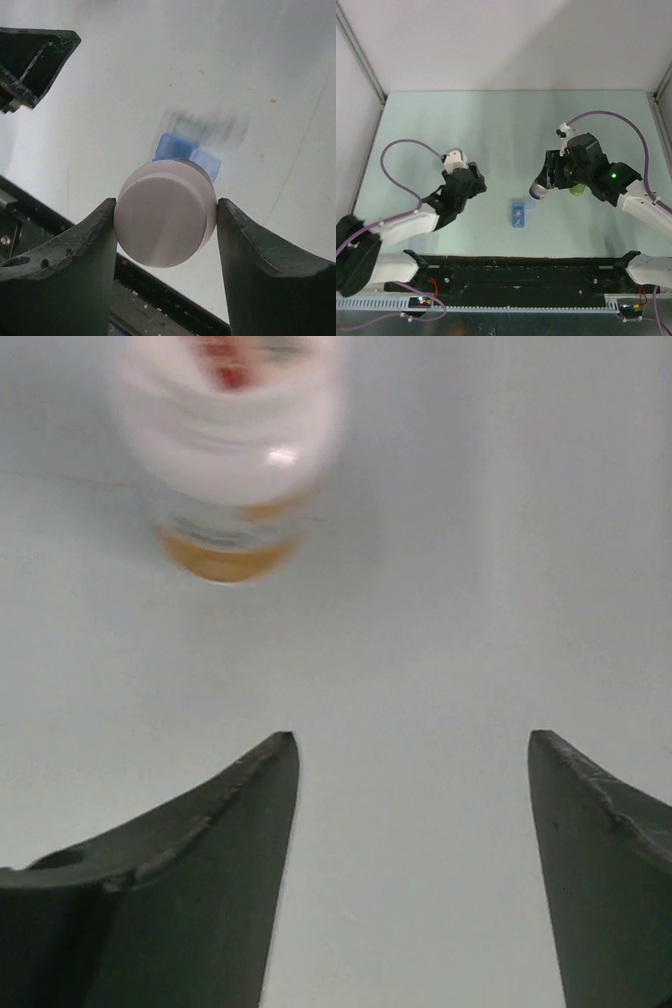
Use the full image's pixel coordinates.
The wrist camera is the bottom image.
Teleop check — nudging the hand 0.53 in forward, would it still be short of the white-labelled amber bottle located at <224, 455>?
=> Yes.
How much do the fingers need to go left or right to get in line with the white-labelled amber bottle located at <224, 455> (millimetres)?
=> Left 38 mm.
